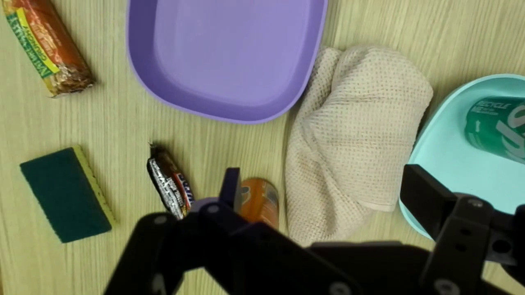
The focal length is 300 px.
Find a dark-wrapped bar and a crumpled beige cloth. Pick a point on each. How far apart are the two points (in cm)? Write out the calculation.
Dark-wrapped bar: at (170, 182), depth ≈ 33.4 cm
Crumpled beige cloth: at (360, 123), depth ≈ 26.3 cm
Gap in the image plane ≈ 19.9 cm
Depth gap = 33.4 - 26.3 = 7.1 cm
Distance = sqrt(gap in the image plane^2 + depth gap^2) = sqrt(19.9^2 + 7.1^2) = 21.1 cm
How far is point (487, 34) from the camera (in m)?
0.298
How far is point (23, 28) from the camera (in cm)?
29.8
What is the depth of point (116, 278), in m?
0.079
